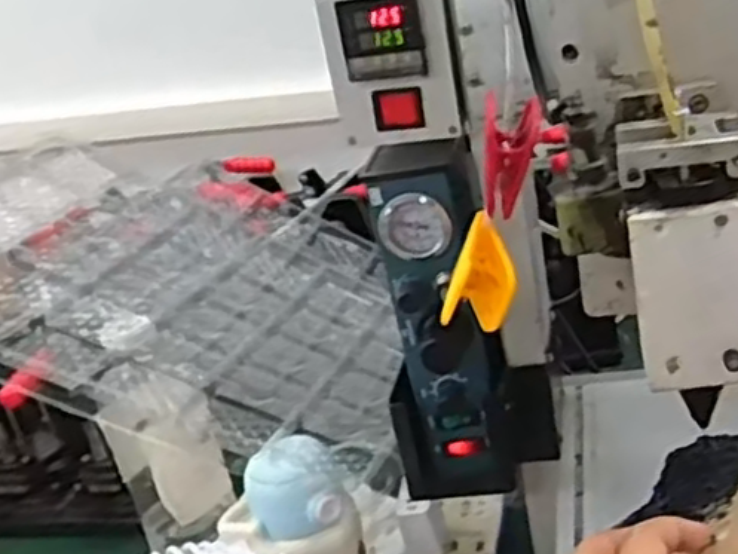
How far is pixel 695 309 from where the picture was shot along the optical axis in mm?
423

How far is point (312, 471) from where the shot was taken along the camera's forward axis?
669 millimetres

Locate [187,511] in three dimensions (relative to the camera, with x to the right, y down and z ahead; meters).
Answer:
(-0.148, 0.201, 0.830)

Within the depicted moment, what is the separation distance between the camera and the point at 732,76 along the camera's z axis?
458 millimetres

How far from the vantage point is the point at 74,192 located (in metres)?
0.891

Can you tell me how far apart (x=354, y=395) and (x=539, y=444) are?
6.83 inches

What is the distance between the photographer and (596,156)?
0.449 meters

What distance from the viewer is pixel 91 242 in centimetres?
84.3

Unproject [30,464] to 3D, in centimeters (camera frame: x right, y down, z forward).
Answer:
(-32.7, 18.7, 99.4)

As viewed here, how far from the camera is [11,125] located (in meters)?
1.406

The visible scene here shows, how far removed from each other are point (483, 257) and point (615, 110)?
10.7 centimetres

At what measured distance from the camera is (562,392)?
0.751m

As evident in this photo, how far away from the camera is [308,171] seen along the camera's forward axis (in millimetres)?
1165

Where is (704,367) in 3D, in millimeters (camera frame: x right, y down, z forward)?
(162, 44, 430)
